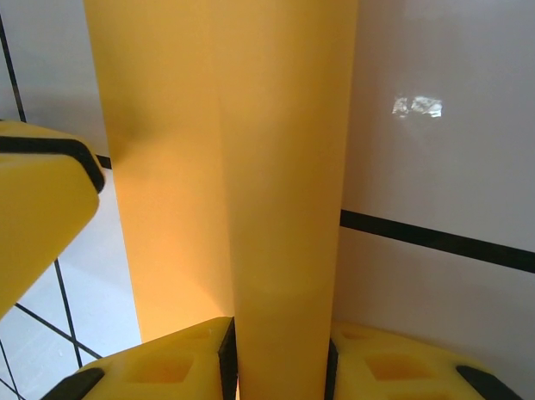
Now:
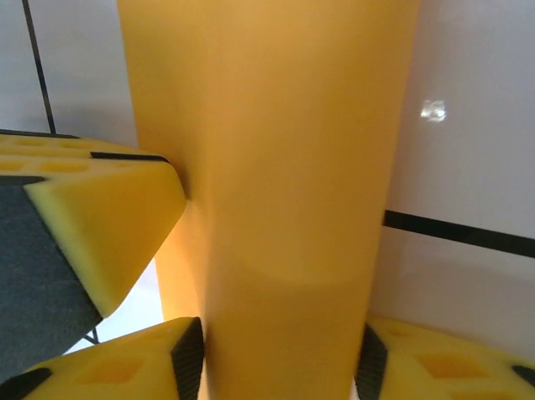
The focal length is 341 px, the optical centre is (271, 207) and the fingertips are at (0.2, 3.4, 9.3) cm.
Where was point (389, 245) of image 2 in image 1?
[358, 249]
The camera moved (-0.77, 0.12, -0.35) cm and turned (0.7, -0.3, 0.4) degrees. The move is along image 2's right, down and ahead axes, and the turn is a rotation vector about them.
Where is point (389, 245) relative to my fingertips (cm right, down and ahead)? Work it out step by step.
Same point in image 1: (358, 249)
Lens distortion: small
Without the rotation = (358, 249) rotated by (-0.7, 0.3, -0.4) degrees = (360, 253)
Parallax in x = 360 - 389 = -29 px
Pixels from centre = 360 - 271 = 89 px
Depth = (focal length · move right - pixels from centre · move ahead) / parallax = (341 · (-0.77) - 89 · (-0.35)) / (-29) = (-262.57 - (-31.15)) / (-29) = -231.42 / (-29) = 8.0 cm
Right of the camera = (x - centre x) · depth / focal length = (389 - 271) · 8.0 / 341 = 2.8 cm
Down from the camera = (y - centre y) · depth / focal length = (245 - 207) · 8.0 / 341 = 0.9 cm
From the fingertips = (right, down, depth) - fingertips = (2.8, 0.9, 8.0) - (0.2, 3.4, 9.3) = (2.6, -2.5, -1.3) cm
If I closed now, would that point be between the fingertips? no
